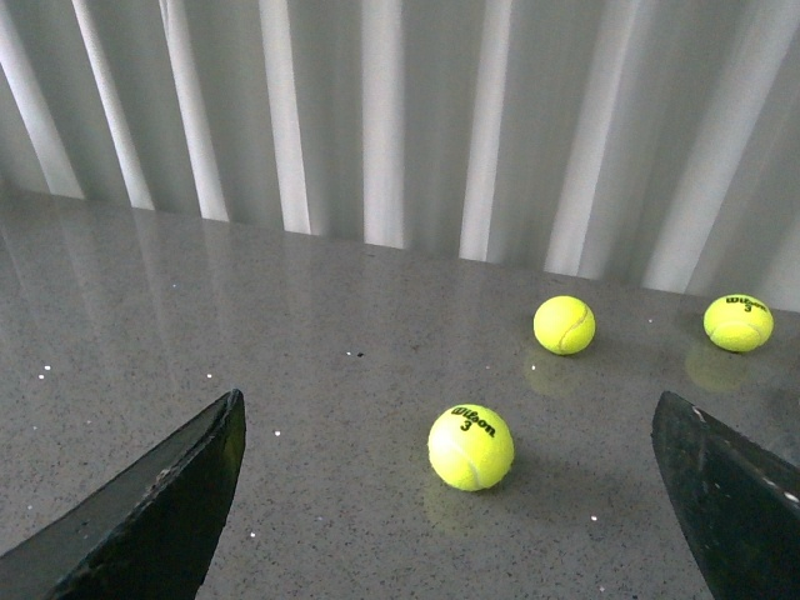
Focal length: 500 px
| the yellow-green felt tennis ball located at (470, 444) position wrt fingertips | 4.5 cm right / 20.9 cm down / 19.7 cm forward |
